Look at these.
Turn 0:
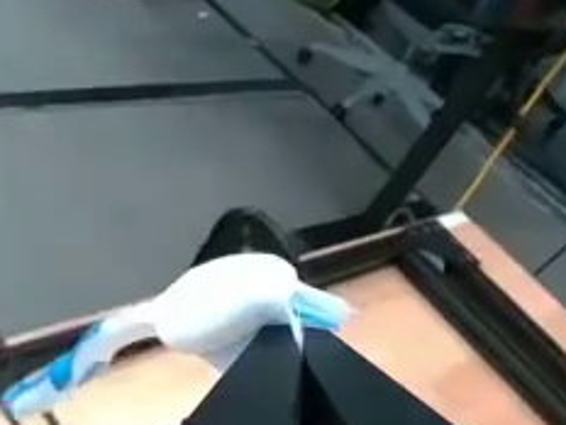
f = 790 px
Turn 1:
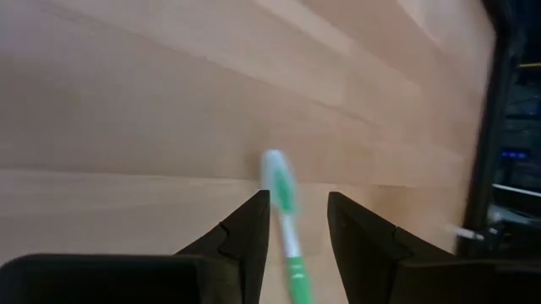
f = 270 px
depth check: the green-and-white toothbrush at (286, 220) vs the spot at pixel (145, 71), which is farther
the green-and-white toothbrush at (286, 220)

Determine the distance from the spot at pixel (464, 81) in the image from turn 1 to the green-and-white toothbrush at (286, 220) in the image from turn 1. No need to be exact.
33 cm

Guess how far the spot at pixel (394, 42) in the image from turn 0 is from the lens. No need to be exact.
362 cm

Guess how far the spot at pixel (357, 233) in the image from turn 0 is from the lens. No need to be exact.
240 cm

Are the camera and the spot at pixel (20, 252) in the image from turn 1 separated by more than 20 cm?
no

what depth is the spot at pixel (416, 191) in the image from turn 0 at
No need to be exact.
283 cm

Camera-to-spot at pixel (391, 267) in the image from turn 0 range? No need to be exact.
69 cm

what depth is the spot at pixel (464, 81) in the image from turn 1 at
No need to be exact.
34 cm

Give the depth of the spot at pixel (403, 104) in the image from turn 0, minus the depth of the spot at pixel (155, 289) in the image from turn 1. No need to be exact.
321 cm

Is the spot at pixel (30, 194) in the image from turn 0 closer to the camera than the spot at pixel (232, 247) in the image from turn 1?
no

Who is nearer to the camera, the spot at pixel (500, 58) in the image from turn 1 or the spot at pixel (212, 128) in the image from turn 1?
the spot at pixel (212, 128) in the image from turn 1

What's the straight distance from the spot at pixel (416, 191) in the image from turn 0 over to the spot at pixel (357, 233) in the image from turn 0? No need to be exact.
51 cm

